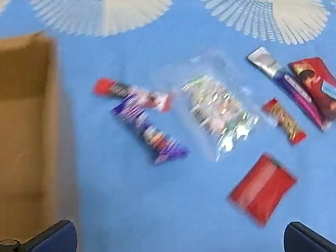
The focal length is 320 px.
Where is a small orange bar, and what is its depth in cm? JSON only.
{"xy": [285, 122], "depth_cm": 41.4}
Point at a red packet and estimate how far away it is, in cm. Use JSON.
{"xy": [261, 191], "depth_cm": 36.4}
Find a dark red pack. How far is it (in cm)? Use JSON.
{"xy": [319, 91], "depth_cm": 44.1}
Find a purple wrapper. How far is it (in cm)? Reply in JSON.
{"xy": [148, 129], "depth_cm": 36.3}
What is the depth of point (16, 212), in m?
0.296
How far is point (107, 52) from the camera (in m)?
0.431
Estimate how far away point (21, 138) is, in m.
0.333
